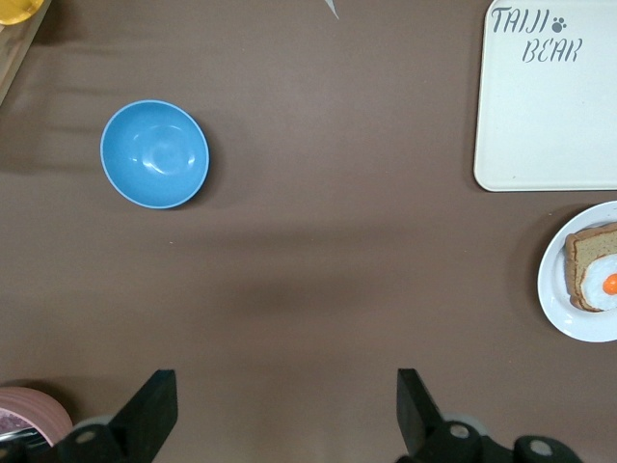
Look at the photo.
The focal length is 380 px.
For my lab report, what is the width of the blue bowl? Tell me briefly.
Answer:
Just about 13.0 cm.
Estimate the distance from the camera to the blue bowl. Answer in a sentence.
Answer:
That's 50.7 cm.
Need depth of the fried egg from the camera. Tell me briefly.
Answer:
Depth: 55.4 cm.
What's the as-the-crow-flies distance from the fried egg at (599, 285) to the blue bowl at (155, 156)? Tell me briefly.
Answer:
66.9 cm or so.
What depth would a depth sensor at the camera report for the white plate at (594, 327)? Answer in a sentence.
Answer:
It's about 58.4 cm away.
